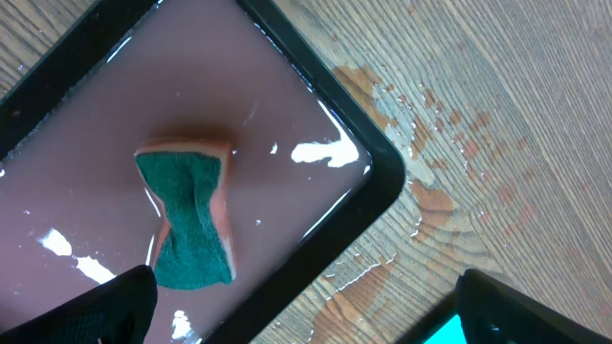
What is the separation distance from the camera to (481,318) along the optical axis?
8.3cm

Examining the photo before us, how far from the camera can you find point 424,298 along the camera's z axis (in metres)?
0.28

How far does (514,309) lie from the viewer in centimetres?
7.0

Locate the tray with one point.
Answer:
(445, 336)

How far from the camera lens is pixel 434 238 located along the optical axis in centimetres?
26.7

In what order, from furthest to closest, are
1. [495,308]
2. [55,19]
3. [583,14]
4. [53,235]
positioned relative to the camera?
[583,14]
[53,235]
[55,19]
[495,308]

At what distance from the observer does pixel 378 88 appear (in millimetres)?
223

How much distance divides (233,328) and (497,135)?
25.9 centimetres

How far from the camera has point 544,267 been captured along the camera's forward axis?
1.004ft

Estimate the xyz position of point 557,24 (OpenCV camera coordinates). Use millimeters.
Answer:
(196, -117, 241)

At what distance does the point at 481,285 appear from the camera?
0.272 ft

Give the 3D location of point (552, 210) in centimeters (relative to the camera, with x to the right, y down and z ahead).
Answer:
(23.2, 3.6, 29.0)

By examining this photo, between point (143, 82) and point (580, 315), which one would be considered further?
point (580, 315)

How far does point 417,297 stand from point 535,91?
0.20m

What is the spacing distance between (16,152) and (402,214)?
10.30 inches

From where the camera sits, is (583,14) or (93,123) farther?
(583,14)

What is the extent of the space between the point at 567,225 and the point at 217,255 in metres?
0.33

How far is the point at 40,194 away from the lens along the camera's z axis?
187 mm
